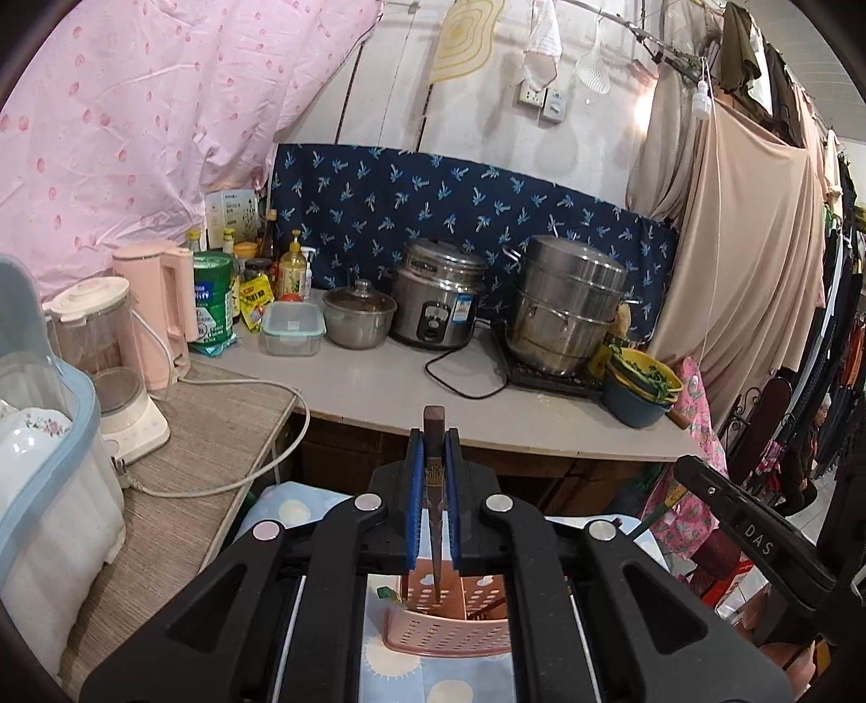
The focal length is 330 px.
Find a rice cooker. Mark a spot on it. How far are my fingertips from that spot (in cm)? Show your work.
Where the fingertips would meet: at (433, 437), depth ~ 13.1 cm
Rice cooker: at (437, 291), depth ~ 80.7 cm
Ahead = object depth - fingertip depth = 80.7 - 13.1 = 67.6 cm
Right of the fingertips ~ 0.8 cm
Down from the fingertips ~ -17.9 cm
Total distance = sqrt(ahead**2 + right**2 + down**2) = sqrt(67.6**2 + 0.8**2 + (-17.9)**2) = 69.9 cm
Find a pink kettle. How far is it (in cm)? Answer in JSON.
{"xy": [157, 269], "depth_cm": 37.6}
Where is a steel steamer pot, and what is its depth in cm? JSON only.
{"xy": [566, 301], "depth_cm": 72.6}
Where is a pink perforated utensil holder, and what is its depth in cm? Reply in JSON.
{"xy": [434, 628], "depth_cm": 22.0}
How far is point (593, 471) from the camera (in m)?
0.823
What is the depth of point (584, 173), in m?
1.015
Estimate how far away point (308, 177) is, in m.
0.931
